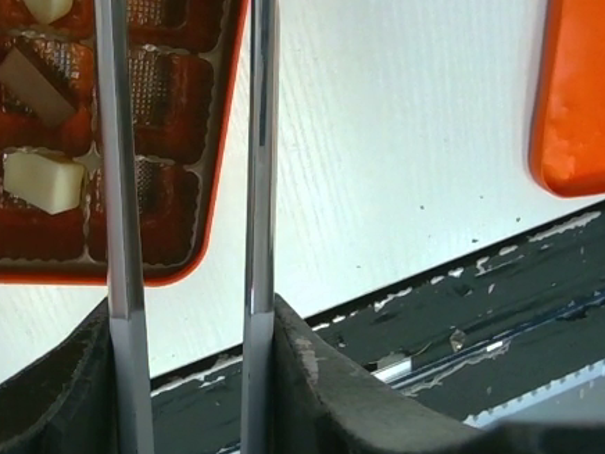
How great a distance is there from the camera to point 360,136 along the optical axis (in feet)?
1.02

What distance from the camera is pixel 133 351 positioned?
10.5 cm

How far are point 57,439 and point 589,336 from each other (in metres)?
0.42

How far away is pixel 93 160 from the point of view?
8.93 inches

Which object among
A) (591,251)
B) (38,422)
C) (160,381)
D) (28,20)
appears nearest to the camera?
(38,422)

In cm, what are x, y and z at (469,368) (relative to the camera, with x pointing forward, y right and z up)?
(39.7, 10.2, -8.9)

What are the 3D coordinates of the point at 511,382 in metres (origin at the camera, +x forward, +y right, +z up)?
(0.415, 0.132, -0.101)

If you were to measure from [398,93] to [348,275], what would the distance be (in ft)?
0.33

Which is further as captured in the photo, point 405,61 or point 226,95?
point 405,61

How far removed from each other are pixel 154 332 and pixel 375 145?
15.0 cm

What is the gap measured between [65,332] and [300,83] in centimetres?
17.0

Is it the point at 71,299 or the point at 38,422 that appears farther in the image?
the point at 71,299

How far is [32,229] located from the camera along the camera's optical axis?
0.743 ft

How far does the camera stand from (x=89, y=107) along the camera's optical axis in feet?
0.76

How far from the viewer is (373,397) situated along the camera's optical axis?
3.41 inches

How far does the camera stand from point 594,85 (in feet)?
1.13

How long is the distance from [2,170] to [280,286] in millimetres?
160

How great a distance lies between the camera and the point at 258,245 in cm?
10.8

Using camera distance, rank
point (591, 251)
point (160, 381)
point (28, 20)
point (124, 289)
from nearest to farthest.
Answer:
point (124, 289)
point (28, 20)
point (160, 381)
point (591, 251)

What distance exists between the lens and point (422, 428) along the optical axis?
7.2cm

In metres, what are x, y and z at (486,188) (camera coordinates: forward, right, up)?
(0.352, 0.099, 0.021)

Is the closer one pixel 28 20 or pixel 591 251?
pixel 28 20

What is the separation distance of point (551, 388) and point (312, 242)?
0.708ft
